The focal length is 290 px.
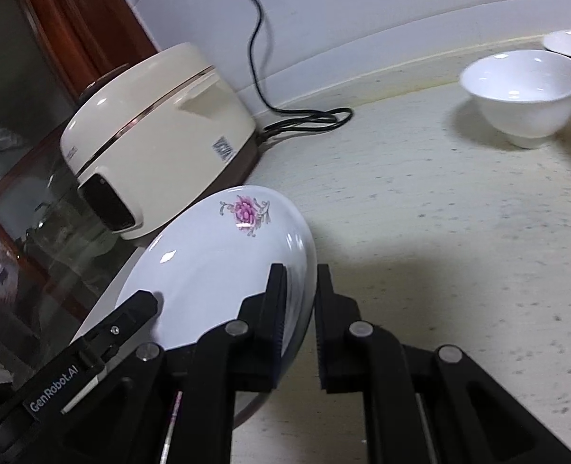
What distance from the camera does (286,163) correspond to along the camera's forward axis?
36.7cm

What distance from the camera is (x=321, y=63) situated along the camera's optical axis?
36.9 cm

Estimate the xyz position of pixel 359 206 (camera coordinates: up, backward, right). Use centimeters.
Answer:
(2.1, -23.3, 6.1)

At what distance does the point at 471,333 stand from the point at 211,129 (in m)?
0.332

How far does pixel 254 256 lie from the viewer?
6.26 inches

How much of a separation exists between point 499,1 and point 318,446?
44.8 cm

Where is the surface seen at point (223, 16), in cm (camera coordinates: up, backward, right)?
(34.1, -36.3, -10.4)

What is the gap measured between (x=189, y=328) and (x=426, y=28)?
0.399 metres

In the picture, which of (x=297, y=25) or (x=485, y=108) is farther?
(x=297, y=25)

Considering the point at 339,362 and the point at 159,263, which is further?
the point at 159,263

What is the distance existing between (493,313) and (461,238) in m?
0.056

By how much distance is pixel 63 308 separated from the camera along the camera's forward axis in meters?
0.468

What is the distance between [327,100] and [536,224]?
1.156 ft

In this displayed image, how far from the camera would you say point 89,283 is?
57.5cm

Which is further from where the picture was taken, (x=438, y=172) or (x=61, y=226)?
(x=61, y=226)

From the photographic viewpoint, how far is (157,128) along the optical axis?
28.0 centimetres

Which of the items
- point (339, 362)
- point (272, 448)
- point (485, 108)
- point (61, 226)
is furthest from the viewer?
point (61, 226)

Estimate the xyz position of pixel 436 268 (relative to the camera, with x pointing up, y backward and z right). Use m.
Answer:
(-0.023, -0.154, 0.089)

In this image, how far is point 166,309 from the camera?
170 millimetres

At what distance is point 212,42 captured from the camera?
40.9 centimetres

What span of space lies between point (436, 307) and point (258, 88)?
41.4cm

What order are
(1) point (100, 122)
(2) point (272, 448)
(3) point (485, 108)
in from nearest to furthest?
1. (2) point (272, 448)
2. (3) point (485, 108)
3. (1) point (100, 122)

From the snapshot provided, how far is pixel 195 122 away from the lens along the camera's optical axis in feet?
1.020
